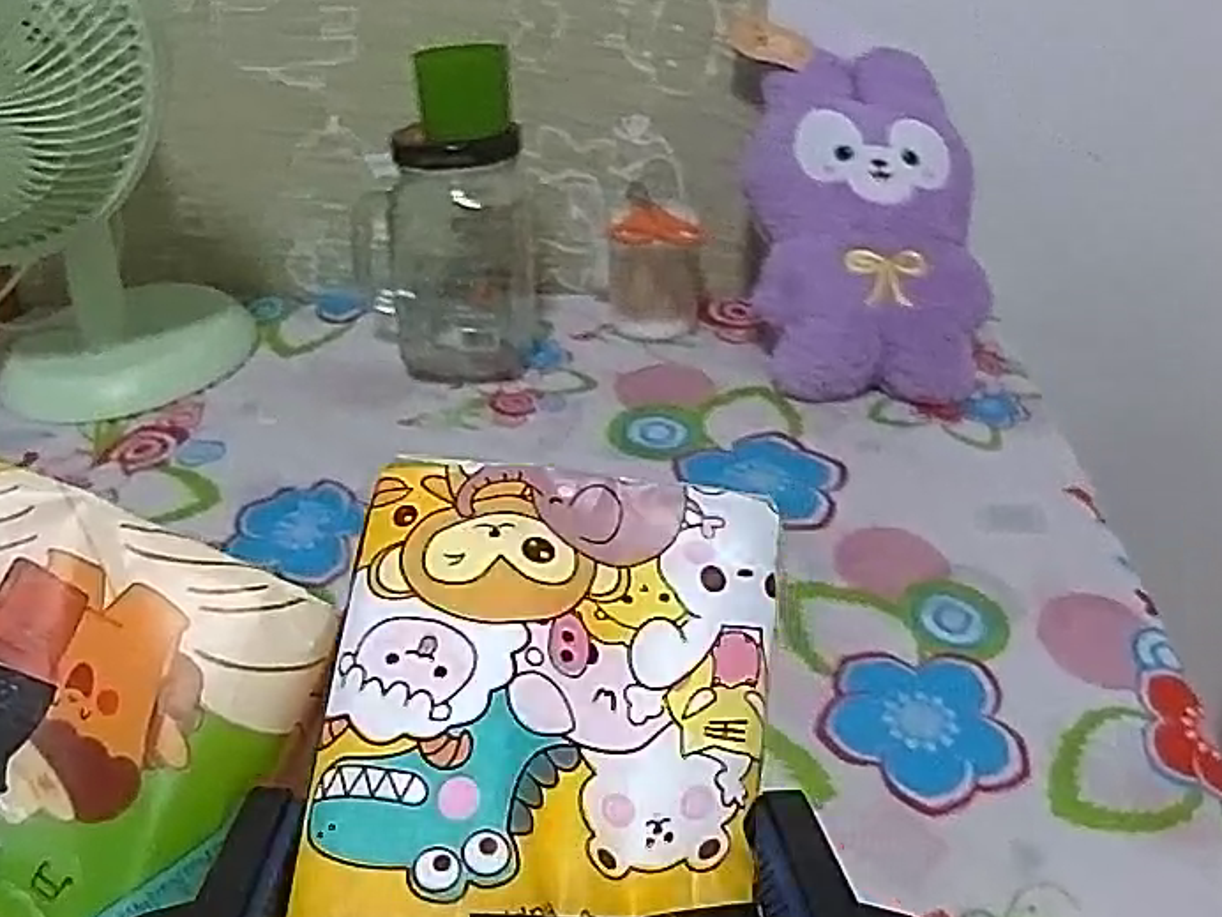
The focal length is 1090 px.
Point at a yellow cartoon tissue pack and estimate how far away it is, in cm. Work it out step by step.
Location: (553, 730)
Edge pixels: (311, 759), (752, 802)
Apparent span = √((752 - 311)² + (802 - 759)²) = 443 px
Real span ≈ 4.5 cm
Distance from the camera = focal length · real span / apparent span = 1090 · 4.5 / 443 = 11.1 cm
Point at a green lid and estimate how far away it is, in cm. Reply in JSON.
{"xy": [463, 92], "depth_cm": 52.9}
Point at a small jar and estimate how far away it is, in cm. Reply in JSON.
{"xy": [650, 257], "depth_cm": 61.4}
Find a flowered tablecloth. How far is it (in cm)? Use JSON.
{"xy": [906, 730], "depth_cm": 37.6}
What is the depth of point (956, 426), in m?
0.556
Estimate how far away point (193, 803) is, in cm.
11.4
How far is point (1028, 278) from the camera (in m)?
0.673
